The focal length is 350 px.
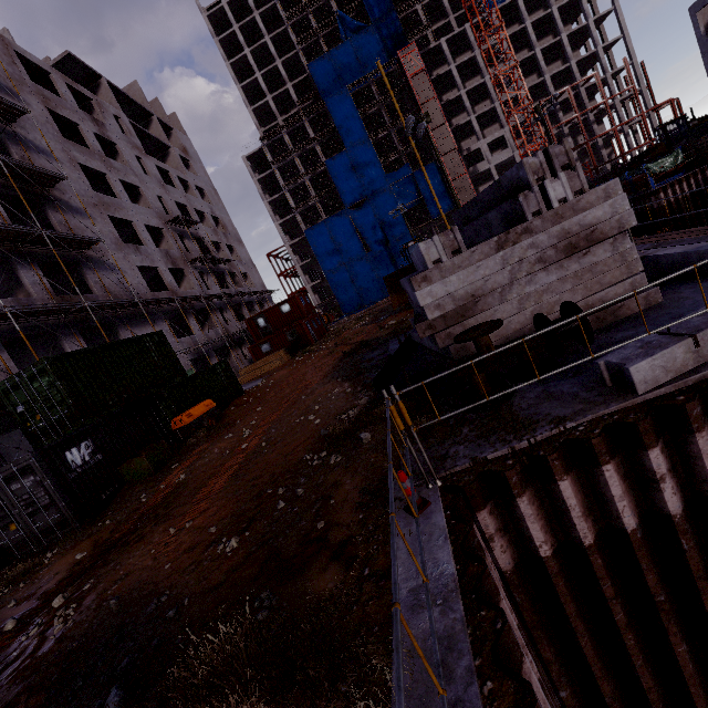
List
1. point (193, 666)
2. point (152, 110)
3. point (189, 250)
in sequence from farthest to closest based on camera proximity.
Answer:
point (152, 110)
point (189, 250)
point (193, 666)

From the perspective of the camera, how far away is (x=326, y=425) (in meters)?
8.82

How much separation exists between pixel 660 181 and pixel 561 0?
54.0 m

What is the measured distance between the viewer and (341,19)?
56.8 metres

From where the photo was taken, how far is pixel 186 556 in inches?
227

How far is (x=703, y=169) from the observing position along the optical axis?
79.3ft

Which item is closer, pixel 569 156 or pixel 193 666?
pixel 193 666

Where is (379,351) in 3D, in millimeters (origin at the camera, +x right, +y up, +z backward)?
(1103, 117, -15016)

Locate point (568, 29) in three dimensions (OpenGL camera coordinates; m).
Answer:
(34.03, 51.62, -56.28)

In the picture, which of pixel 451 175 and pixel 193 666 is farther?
pixel 451 175

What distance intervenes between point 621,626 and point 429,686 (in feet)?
11.8

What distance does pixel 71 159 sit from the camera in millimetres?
24922

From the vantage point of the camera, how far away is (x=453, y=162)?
181 feet

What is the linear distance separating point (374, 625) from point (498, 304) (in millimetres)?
5619

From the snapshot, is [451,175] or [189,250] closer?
[189,250]

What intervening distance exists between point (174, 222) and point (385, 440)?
1419 inches

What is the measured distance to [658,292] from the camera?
650 centimetres

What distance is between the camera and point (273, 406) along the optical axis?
14.3 metres

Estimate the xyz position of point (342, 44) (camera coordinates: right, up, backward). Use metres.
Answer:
(-1.88, 50.17, -57.44)

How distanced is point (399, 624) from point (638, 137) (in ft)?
270

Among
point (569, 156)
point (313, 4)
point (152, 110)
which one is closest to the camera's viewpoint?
point (569, 156)

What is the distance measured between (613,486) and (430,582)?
8.15ft

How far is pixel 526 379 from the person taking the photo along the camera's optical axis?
5973 millimetres
